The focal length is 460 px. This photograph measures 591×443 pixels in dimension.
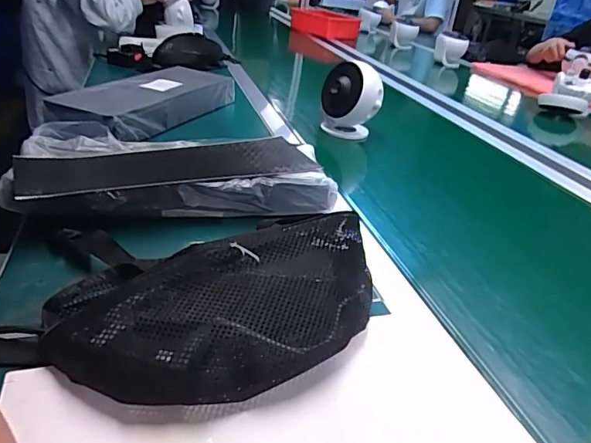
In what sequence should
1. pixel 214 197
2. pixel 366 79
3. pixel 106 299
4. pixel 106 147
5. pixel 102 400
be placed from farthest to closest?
pixel 366 79, pixel 106 147, pixel 214 197, pixel 106 299, pixel 102 400

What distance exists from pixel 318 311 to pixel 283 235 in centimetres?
7.2

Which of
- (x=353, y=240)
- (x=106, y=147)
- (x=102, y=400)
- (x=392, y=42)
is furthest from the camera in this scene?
(x=392, y=42)

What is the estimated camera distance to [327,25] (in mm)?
2051

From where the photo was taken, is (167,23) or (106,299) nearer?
(106,299)

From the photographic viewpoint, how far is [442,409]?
34.4cm

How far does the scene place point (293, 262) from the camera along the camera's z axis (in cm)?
38.6

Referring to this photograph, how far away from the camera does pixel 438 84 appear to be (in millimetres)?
1809

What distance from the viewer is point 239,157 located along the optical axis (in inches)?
24.72

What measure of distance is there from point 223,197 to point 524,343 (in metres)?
0.34

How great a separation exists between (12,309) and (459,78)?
1.73m

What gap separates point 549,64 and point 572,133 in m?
0.54

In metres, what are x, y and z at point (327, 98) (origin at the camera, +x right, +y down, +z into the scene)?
(0.060, -0.232, 0.869)

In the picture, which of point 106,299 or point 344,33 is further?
point 344,33

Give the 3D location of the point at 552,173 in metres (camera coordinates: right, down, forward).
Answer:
(0.462, -0.087, 0.833)

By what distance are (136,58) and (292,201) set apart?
2.714ft

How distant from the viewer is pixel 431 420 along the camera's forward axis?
334 mm

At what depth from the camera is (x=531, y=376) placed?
1.286 feet

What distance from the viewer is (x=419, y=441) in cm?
31.8

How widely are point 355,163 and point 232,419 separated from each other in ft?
2.25

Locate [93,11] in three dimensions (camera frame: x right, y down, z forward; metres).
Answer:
(-0.558, -0.580, 1.267)

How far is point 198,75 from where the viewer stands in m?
0.95

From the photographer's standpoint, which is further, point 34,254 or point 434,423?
point 34,254
